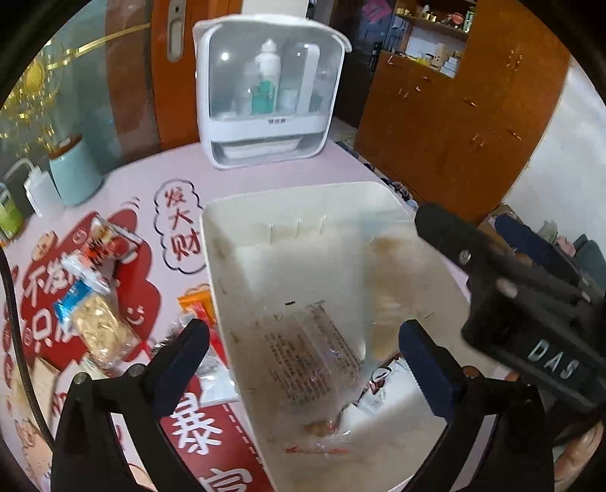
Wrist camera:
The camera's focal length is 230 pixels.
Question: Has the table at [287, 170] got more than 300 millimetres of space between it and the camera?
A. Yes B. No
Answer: A

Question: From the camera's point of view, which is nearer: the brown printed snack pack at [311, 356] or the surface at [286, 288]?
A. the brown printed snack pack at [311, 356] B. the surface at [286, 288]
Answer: A

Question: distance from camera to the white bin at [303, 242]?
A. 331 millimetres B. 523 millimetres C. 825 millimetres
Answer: A

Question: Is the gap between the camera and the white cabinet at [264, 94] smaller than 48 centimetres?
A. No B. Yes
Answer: B

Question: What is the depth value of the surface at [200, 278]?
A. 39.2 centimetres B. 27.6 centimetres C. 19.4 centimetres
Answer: B

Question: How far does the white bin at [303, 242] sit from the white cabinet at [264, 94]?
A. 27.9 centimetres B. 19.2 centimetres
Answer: A

